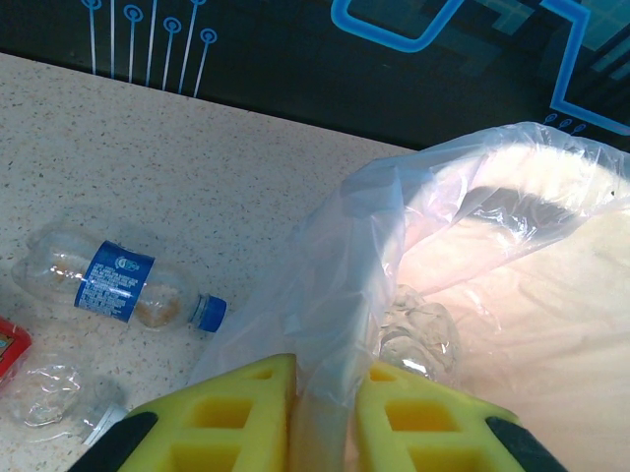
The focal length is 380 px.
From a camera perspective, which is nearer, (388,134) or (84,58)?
(84,58)

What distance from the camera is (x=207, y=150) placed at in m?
0.444

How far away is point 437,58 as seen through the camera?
1.535ft

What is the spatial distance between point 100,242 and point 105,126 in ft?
0.527

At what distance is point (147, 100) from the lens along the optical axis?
437mm

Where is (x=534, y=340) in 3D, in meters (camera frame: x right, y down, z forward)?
(0.146, 0.070, 0.253)

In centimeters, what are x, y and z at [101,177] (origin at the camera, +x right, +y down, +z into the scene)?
(-21.1, -5.8, 37.7)

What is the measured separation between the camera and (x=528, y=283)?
23.7cm

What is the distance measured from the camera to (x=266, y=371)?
0.080 m

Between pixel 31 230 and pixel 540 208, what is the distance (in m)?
0.385

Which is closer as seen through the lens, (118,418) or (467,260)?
(467,260)

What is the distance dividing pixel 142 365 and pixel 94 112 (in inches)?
10.58

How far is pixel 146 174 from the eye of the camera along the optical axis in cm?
39.8

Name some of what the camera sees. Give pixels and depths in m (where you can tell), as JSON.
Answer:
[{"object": "clear liner", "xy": [335, 295]}, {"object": "crushed clear bottle", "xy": [54, 393]}, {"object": "blue-label bottle", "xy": [118, 285], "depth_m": 0.291}, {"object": "red label", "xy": [8, 349], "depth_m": 0.248}]

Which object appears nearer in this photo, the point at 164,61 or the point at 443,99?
the point at 164,61

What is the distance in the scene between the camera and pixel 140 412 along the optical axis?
64mm

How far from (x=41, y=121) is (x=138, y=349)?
0.810 feet

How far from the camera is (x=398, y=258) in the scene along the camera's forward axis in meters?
0.100
